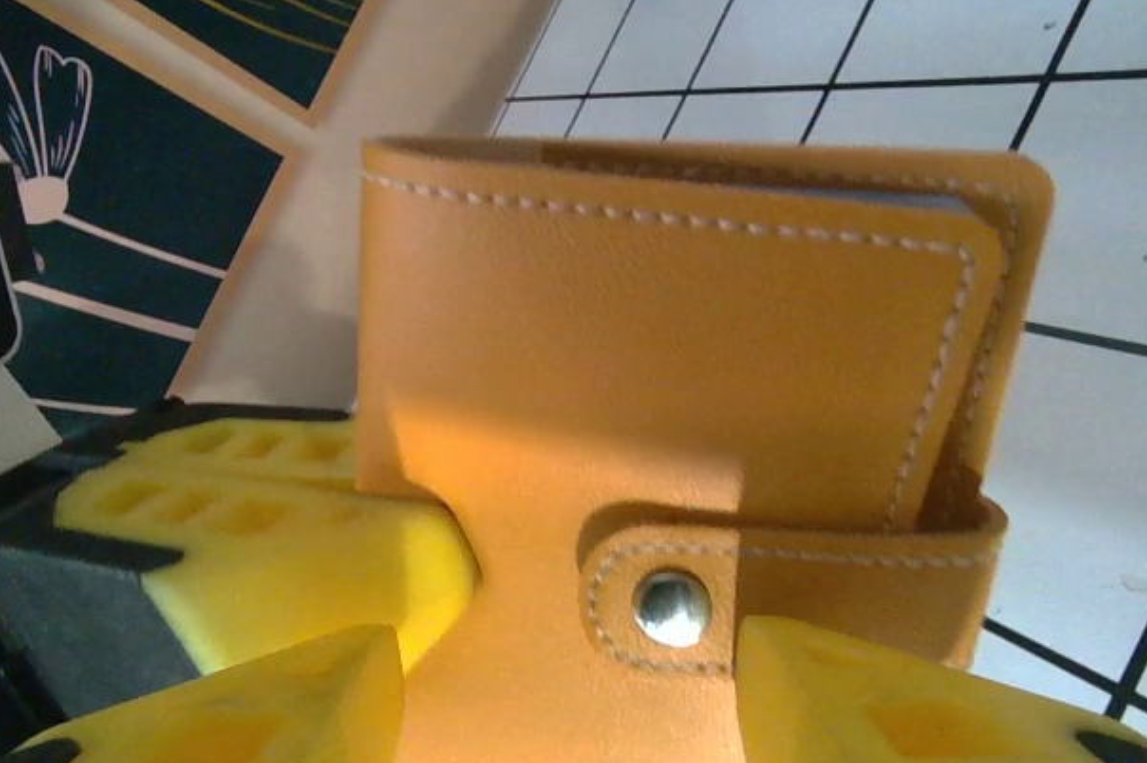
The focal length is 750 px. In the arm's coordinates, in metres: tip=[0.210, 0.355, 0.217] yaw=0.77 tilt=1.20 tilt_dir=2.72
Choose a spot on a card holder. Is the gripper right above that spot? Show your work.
Card holder: at (665, 357)
Going straight down, the gripper lands at: (625, 674)
Gap right in the picture ≈ 0.026 m
Gap up in the picture ≈ 0.028 m
Picture right, in the arm's axes = (cos(yaw), sin(yaw)) = (cos(0.77), sin(0.77)) = (0.718, 0.696)
Picture up, in the arm's axes = (-sin(yaw), cos(yaw)) = (-0.696, 0.718)
Move = gap right × picture right + gap up × picture up = 0.026 × (0.718, 0.696) + 0.028 × (-0.696, 0.718) = (-0.001, 0.038) m
Goal = tip + move = (0.210, 0.355) + (-0.001, 0.038) = (0.209, 0.393) m
Distance to move = √((-0.001)² + 0.038²) = 0.038 m
Lined up (within 0.02 m)? 0.038 ≥ 0.02, so no
